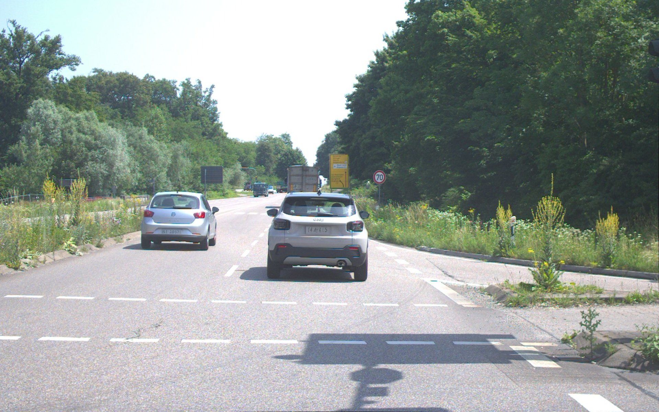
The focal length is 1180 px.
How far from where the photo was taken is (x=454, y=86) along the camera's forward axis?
51723 mm

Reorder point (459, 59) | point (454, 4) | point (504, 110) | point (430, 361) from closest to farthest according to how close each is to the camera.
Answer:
point (430, 361) → point (504, 110) → point (459, 59) → point (454, 4)

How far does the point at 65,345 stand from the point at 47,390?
263cm

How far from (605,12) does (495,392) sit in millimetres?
29991

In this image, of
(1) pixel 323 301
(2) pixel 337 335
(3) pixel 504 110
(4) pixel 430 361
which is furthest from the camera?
(3) pixel 504 110

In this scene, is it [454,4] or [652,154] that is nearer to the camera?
[652,154]

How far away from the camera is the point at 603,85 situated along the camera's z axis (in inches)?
1463

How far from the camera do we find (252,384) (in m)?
9.57

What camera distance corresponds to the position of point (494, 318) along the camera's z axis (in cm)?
1530

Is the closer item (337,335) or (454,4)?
(337,335)

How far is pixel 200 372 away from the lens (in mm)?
10181

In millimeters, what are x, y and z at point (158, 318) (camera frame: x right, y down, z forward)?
(-2057, 1415, 14311)

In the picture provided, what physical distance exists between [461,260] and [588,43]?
11222mm

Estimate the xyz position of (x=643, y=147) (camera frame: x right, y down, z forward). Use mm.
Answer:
(10162, -1746, 37777)

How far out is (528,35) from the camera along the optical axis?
45.7 m

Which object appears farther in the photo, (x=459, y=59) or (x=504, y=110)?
(x=459, y=59)

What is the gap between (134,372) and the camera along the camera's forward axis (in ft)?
33.5

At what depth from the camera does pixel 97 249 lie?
26.8m

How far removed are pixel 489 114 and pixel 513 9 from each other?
4.09 metres

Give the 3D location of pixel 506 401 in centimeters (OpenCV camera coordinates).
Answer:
(135, 150, 888)

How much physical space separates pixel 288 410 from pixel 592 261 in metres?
18.3

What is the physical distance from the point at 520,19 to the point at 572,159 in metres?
6.66

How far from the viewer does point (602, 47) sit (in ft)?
136
